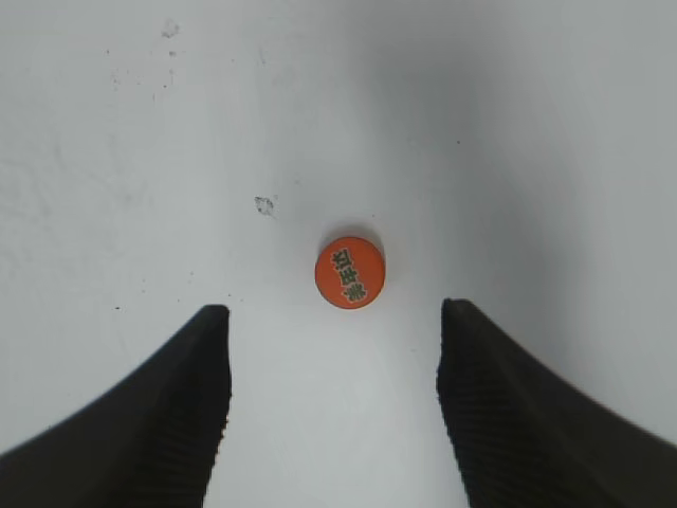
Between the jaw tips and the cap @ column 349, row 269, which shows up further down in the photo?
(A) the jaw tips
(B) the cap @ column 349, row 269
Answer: (A) the jaw tips
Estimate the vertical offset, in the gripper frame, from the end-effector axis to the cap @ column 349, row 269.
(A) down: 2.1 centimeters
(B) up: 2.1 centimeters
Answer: (A) down: 2.1 centimeters
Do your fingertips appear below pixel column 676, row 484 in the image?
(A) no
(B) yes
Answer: (A) no
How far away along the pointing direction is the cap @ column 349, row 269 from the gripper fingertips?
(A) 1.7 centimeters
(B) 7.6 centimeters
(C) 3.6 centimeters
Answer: (B) 7.6 centimeters
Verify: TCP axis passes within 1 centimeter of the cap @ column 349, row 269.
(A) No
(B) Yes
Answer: (A) No
